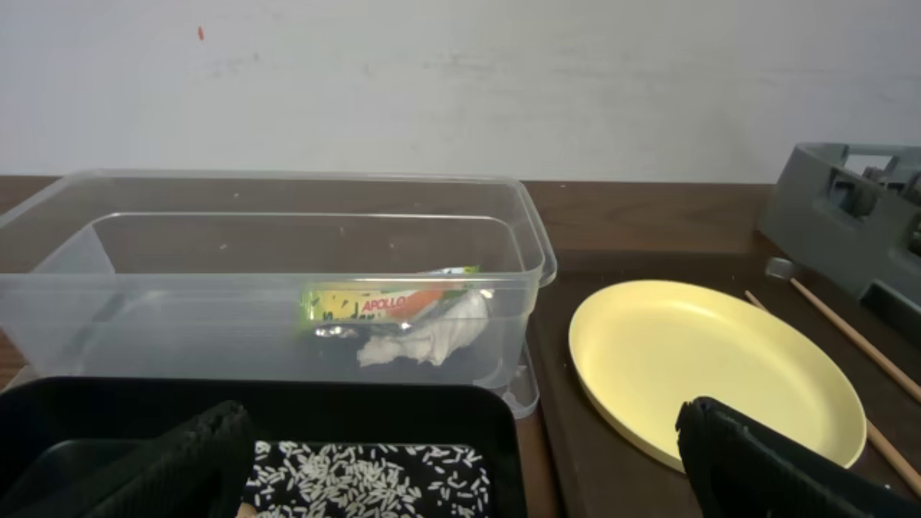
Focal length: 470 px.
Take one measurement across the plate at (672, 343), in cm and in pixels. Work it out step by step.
Actual size ≈ 17.6 cm
Opposite edges: (579, 376), (841, 372)
Apparent size = sqrt((841 - 579)^2 + (376 - 372)^2) = 262 px
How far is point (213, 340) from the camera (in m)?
0.266
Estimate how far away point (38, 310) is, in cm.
24.0
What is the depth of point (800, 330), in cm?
38.2
